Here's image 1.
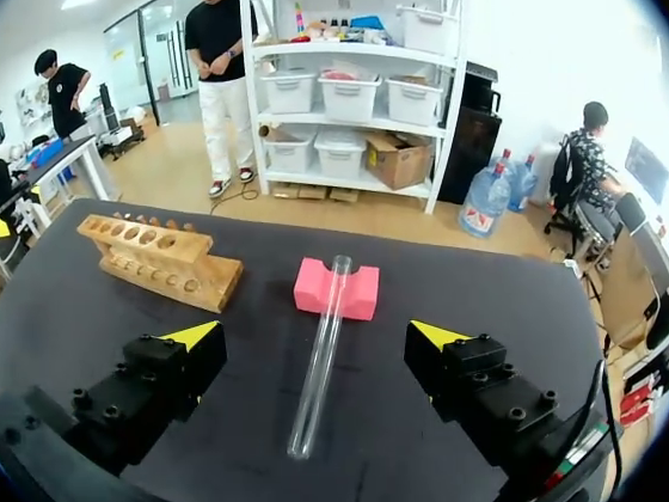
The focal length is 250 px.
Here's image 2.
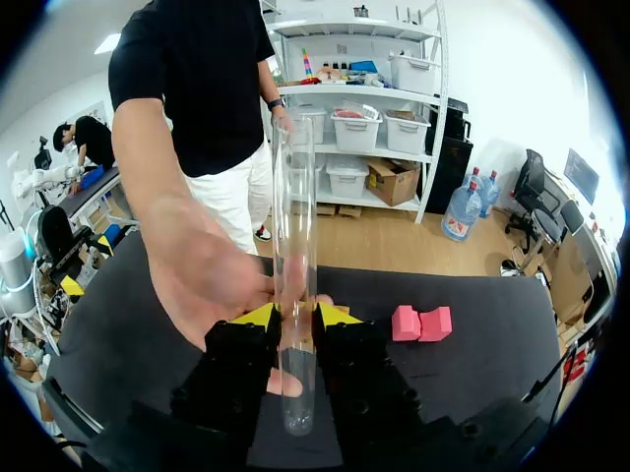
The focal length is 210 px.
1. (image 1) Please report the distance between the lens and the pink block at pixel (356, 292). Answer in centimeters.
24 centimetres.
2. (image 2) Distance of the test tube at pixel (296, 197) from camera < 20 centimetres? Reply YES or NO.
YES.
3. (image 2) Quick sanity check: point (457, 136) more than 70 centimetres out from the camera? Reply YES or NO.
YES.
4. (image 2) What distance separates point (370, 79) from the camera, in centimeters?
100 centimetres.
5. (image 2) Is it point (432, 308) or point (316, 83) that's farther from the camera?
Point (316, 83).
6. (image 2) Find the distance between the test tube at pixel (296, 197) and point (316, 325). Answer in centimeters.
6 centimetres.
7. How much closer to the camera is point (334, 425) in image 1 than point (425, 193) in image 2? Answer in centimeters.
117 centimetres.
